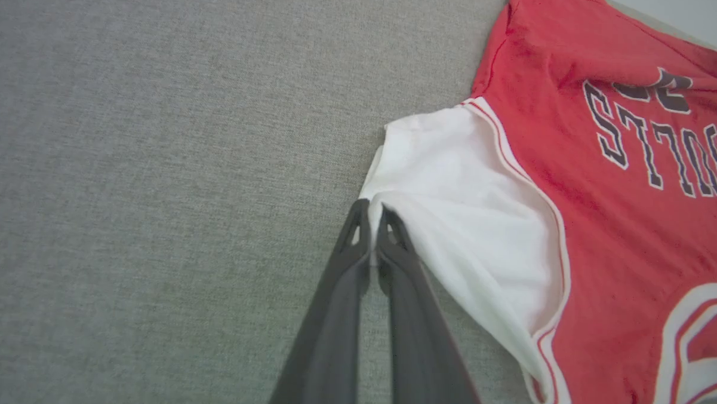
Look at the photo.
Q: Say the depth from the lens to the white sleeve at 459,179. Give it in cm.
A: I'd estimate 15.4 cm.
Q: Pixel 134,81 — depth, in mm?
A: I'd estimate 142 mm.
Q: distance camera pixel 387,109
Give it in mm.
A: Around 164 mm.
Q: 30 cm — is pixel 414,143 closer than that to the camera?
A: Yes
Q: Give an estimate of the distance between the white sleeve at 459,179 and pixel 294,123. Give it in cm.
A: 9.2 cm or so.
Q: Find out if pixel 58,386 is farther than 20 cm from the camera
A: No
